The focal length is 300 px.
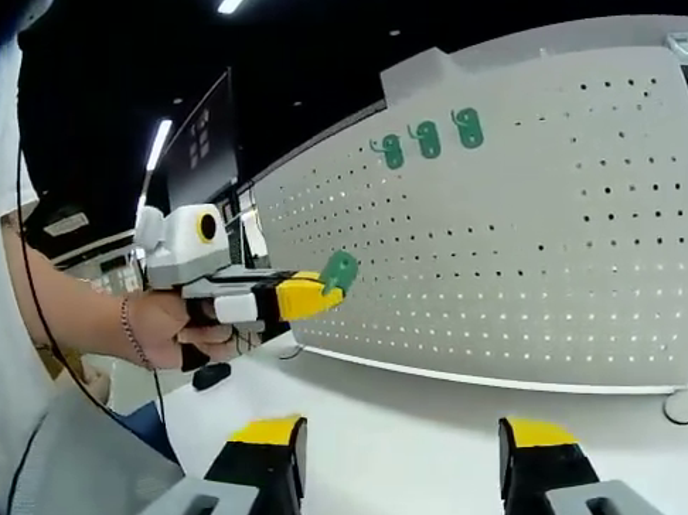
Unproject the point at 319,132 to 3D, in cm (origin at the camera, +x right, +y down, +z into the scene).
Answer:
(-41.9, -184.4, 416.0)

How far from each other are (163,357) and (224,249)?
0.392 ft

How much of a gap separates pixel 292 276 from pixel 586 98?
0.31 meters

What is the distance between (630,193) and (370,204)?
315 millimetres

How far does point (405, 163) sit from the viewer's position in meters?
0.34

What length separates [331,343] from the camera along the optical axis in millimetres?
554

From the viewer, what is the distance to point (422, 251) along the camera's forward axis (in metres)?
0.36

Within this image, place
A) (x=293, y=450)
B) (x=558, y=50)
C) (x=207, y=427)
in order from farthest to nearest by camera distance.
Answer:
1. (x=558, y=50)
2. (x=207, y=427)
3. (x=293, y=450)

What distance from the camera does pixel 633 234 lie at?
7.01 inches

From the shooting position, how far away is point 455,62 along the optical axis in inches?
94.35

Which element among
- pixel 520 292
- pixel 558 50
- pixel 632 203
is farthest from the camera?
pixel 558 50

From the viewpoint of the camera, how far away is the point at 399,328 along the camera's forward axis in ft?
1.38

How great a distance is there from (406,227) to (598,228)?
0.23 m

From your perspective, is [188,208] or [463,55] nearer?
[188,208]

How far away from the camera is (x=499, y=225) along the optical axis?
11.08 inches

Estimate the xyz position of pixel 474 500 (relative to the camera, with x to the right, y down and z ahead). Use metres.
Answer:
(0.101, 0.206, 0.173)

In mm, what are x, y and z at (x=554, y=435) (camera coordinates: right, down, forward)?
(61, 54, 62)

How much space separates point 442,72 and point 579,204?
2853 mm

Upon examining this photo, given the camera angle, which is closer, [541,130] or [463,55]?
[541,130]

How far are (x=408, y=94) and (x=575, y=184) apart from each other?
9.701 feet

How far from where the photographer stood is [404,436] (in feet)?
0.96

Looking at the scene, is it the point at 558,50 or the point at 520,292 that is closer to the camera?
the point at 520,292

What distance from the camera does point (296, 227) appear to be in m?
0.54
